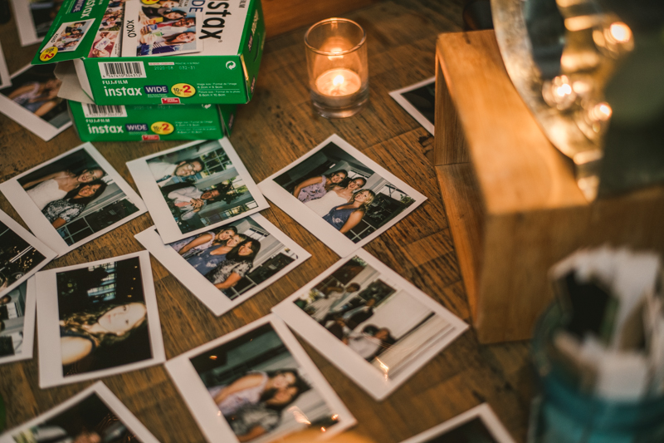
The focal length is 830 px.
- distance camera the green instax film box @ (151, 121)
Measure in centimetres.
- 63.9 cm
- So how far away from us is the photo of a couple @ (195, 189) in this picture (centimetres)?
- 61.5 cm
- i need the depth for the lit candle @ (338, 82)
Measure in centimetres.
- 65.6 cm
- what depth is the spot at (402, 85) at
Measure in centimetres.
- 67.9 cm
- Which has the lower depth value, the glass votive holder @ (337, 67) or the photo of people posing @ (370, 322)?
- the photo of people posing
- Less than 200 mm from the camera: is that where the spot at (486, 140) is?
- nope
